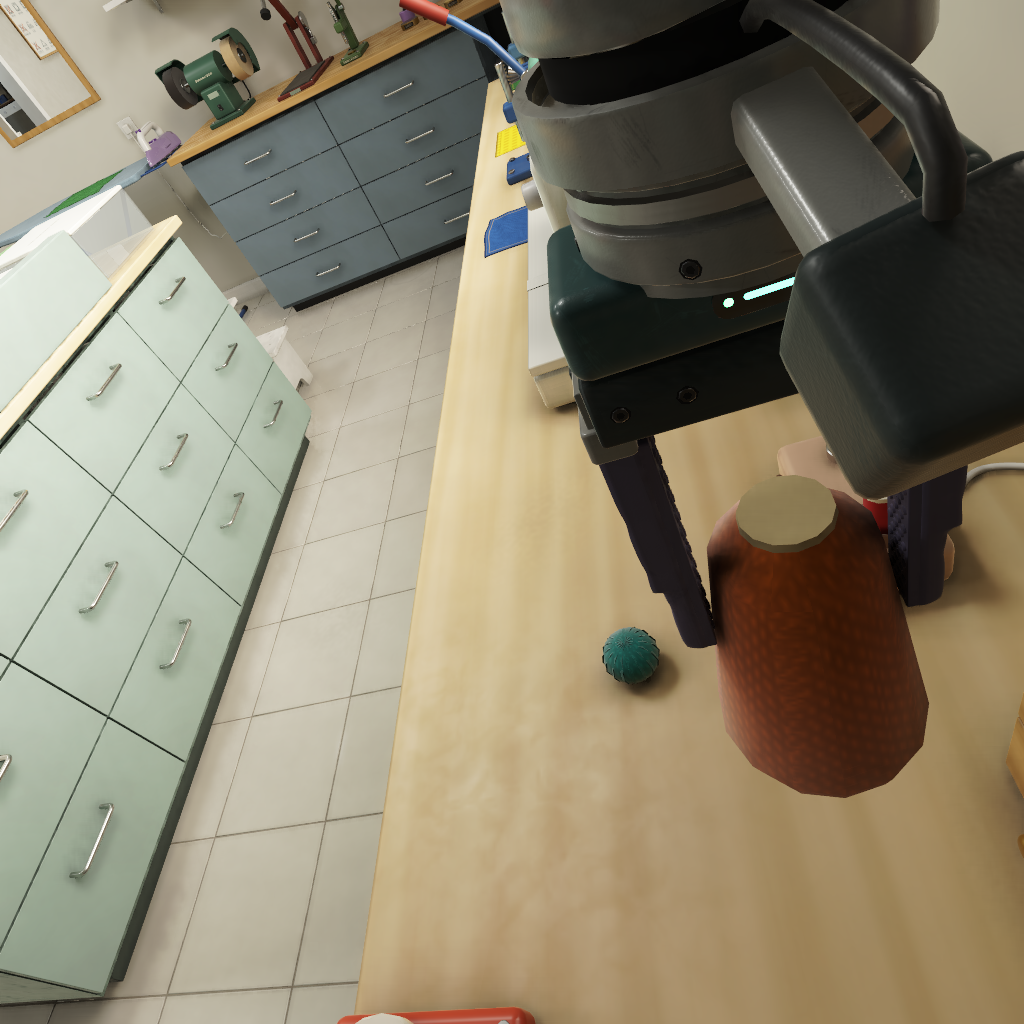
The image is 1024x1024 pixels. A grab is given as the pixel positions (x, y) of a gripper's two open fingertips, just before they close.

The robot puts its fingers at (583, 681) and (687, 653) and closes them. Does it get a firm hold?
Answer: Yes

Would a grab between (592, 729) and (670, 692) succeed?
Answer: No

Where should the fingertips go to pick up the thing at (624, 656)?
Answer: [[598, 682], [672, 646]]

